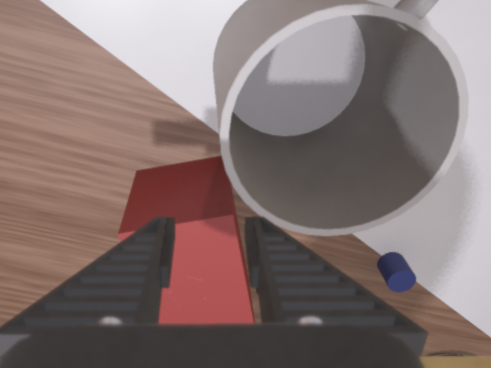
> In this wrist-cam shot, is the cap right of the fingers? Write 1 for yes and 0 for no.
1
> Is the mug beyond where the jaws end up after a 6 centimetres advance along their pointing direction? Write 1 for yes and 0 for no.
1
> how far left or right do the fingers have to go to be in line with the block at pixel <199, 241>
Answer in cm. Count right as positive.
-0.5
> The mug is the target. How far do I shift sideways and vertically to align (cm)? Use signs: + is right and down.
[+7.3, -0.5]
> What side-to-side motion aligns the claw with the spot at pixel <283, 163> (cm)? Positive means right.
+3.6
